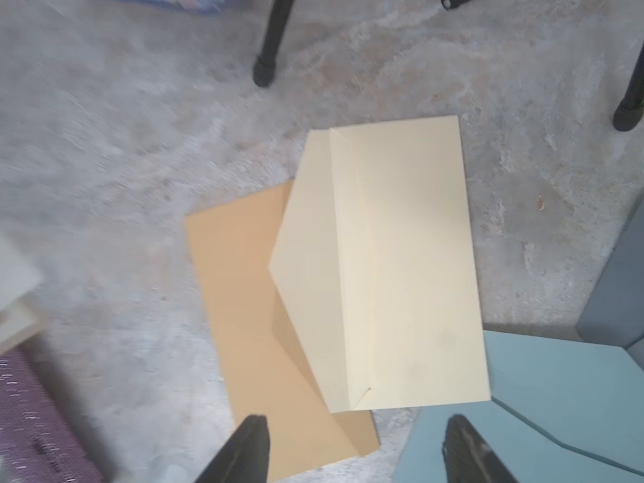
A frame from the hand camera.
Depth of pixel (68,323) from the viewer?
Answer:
302 mm.
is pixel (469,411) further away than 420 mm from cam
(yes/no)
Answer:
No.
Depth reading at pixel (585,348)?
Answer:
241 mm.
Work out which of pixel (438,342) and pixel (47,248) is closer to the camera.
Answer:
Pixel (438,342).
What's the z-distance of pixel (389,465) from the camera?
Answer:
258 mm.
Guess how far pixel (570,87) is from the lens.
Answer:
267 mm.
